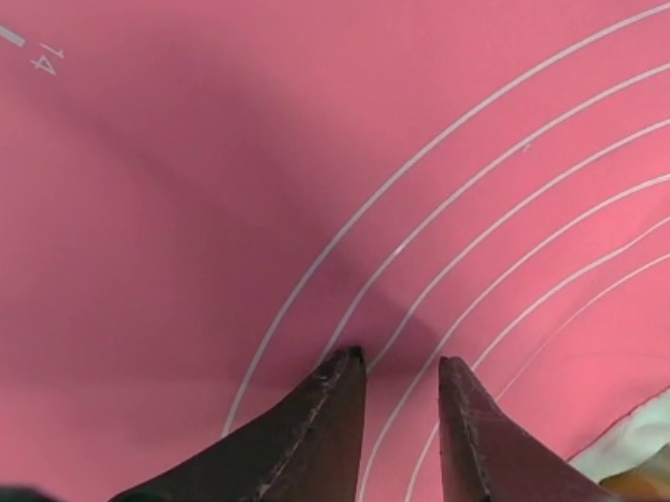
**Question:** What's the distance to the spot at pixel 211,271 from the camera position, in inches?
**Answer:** Approx. 5.2 inches

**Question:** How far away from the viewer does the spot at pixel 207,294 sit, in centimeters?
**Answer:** Approx. 13.4 centimeters

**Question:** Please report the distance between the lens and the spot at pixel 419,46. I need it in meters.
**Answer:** Approx. 0.120 meters

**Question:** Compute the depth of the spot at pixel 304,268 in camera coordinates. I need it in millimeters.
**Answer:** Approx. 136 millimeters

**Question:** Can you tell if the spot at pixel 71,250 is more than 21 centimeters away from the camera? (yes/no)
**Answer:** No

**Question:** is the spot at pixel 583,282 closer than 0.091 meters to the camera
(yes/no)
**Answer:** No

